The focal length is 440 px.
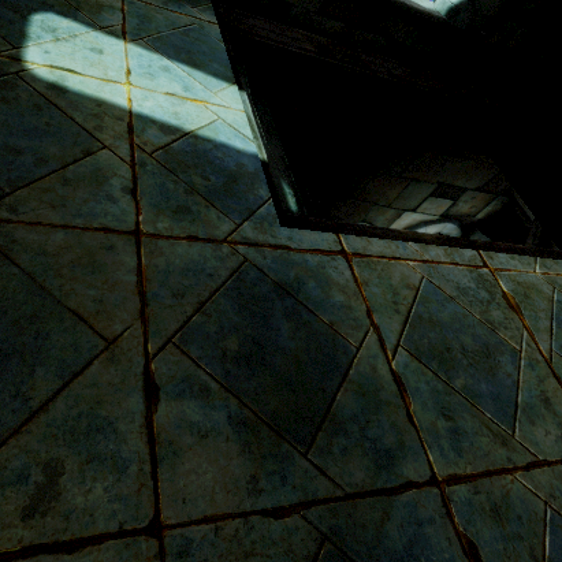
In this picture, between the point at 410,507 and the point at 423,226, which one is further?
the point at 423,226

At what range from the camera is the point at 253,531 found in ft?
3.94

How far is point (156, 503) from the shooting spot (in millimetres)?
1121

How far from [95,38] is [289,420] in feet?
6.86

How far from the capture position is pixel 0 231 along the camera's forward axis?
4.29ft

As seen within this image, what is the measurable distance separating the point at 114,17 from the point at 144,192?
1.37 meters

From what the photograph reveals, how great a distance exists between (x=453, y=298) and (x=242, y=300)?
3.65 feet

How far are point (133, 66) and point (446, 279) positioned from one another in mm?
1913

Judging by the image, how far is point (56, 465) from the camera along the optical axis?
1.05 metres

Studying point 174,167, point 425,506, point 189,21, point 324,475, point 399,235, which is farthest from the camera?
point 189,21

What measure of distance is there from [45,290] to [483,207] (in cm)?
629

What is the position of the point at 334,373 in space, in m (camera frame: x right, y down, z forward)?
(0.18, 0.33, 1.62)

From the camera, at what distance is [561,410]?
2.08m

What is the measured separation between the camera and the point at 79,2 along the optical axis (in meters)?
2.25

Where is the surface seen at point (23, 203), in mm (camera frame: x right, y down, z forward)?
(-896, -271, 1404)

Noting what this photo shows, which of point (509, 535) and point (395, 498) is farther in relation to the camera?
point (509, 535)

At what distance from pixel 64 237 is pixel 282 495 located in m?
1.06

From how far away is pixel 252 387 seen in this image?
1.43 m

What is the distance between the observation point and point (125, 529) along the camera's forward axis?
3.47 ft

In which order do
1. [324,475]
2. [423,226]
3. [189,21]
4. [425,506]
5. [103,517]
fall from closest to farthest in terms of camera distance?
[103,517], [324,475], [425,506], [189,21], [423,226]

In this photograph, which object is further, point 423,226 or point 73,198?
point 423,226

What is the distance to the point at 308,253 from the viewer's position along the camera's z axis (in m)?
1.92

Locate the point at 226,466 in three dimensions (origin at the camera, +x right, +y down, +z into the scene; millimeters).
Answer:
(-164, 522, 1257)
